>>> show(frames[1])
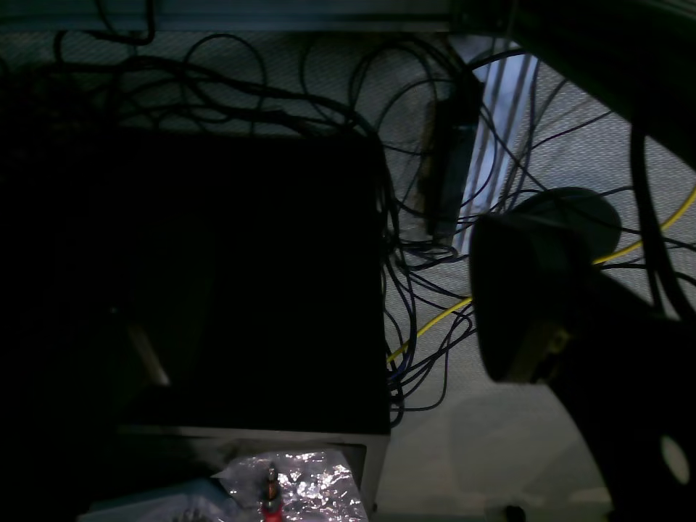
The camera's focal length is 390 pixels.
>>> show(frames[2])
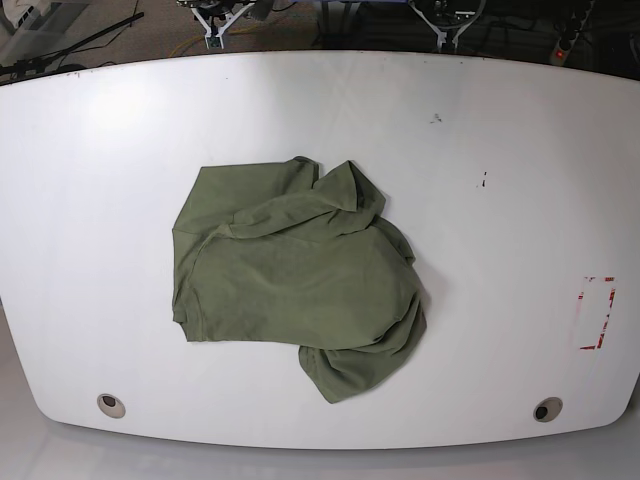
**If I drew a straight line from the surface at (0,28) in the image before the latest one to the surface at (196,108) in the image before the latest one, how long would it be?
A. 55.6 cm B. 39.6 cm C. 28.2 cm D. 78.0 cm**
C.

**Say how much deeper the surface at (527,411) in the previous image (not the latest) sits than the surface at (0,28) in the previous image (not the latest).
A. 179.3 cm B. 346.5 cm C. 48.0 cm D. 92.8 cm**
C.

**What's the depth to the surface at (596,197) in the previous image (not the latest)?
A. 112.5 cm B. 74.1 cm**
B.

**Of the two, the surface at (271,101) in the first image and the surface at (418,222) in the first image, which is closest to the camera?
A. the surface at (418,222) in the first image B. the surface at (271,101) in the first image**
B.

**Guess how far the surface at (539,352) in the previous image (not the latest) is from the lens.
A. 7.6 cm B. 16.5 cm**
A.

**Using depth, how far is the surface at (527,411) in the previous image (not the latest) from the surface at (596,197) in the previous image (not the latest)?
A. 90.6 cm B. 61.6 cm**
B.

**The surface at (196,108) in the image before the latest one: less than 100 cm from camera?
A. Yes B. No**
A.

